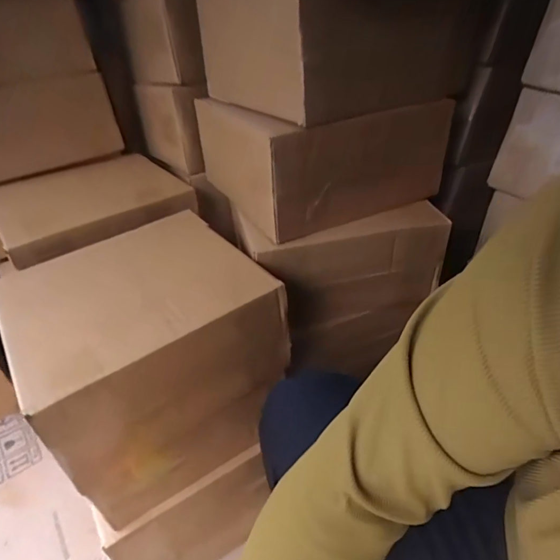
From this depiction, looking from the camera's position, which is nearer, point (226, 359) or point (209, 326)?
point (209, 326)

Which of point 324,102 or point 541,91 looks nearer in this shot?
point 541,91

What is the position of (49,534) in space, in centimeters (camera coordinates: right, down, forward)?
(-41.6, 46.1, 76.2)

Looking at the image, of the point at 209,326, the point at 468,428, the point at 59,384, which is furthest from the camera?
the point at 209,326

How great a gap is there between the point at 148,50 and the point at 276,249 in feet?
1.379

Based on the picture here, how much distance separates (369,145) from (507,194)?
0.759 ft

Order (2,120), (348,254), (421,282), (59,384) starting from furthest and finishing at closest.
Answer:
(2,120) → (421,282) → (348,254) → (59,384)

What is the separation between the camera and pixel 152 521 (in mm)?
535

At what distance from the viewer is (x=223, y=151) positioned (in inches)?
22.53

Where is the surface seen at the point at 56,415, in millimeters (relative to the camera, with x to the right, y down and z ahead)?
(-185, 112, 349)

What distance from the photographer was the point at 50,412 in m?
0.345

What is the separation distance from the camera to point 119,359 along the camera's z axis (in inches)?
15.02

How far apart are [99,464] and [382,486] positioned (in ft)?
0.910

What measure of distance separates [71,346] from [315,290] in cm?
29.1

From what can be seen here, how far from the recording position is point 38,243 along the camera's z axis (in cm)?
53.6

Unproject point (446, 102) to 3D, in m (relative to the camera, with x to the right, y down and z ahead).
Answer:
(0.221, -0.235, 0.543)

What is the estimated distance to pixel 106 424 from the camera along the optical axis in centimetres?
39.1

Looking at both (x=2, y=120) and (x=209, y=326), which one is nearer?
(x=209, y=326)

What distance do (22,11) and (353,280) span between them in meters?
0.651

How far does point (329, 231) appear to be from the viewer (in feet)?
1.745

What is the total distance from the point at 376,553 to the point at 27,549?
2.399 feet

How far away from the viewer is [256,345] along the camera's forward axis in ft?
1.555

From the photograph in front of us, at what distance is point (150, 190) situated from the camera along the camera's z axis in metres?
0.683
